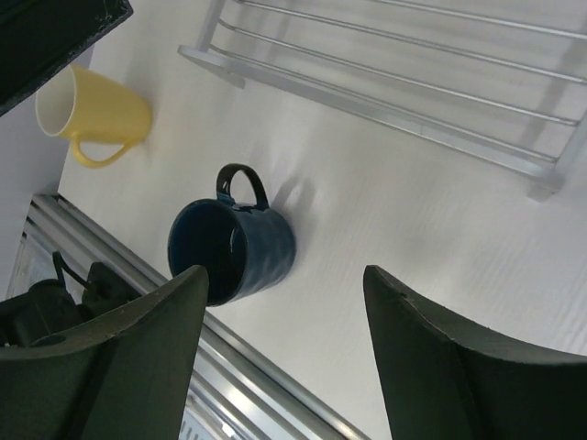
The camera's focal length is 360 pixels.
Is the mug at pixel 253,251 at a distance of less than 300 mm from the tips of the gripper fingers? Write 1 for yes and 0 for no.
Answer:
1
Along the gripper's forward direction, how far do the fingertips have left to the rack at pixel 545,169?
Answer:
Close to 54 mm.
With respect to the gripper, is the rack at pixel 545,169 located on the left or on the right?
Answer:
Easy: right.
